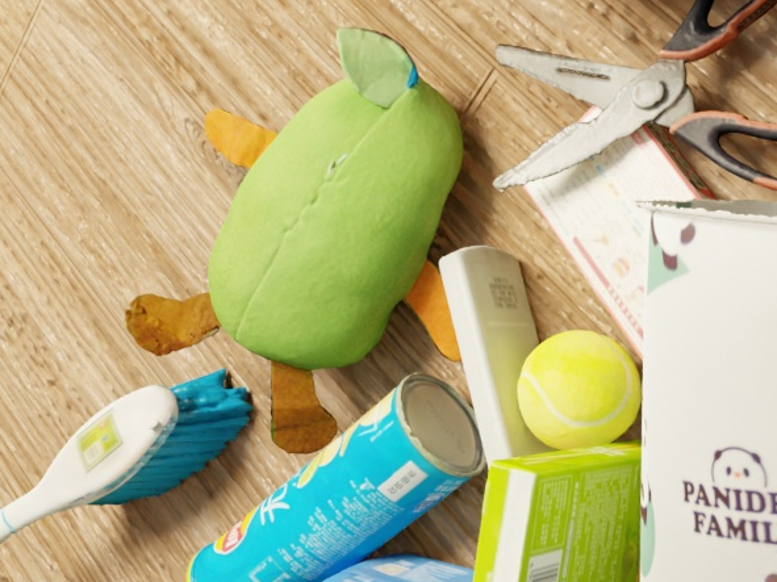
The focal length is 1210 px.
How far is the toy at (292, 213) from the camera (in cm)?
72.3
